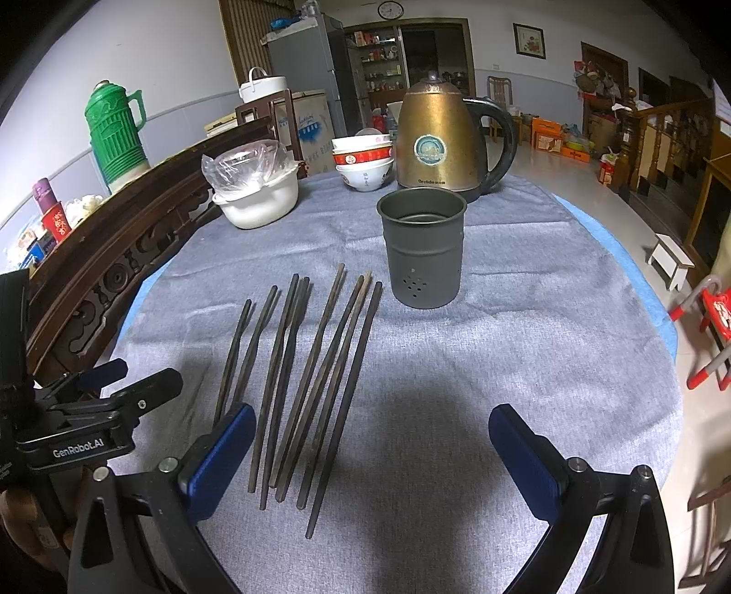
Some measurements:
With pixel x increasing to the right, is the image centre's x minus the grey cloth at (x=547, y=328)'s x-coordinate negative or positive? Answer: Negative.
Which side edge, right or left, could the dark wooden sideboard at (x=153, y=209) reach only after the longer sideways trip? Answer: Right.
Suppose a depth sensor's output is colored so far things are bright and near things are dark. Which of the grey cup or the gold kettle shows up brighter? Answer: The gold kettle.
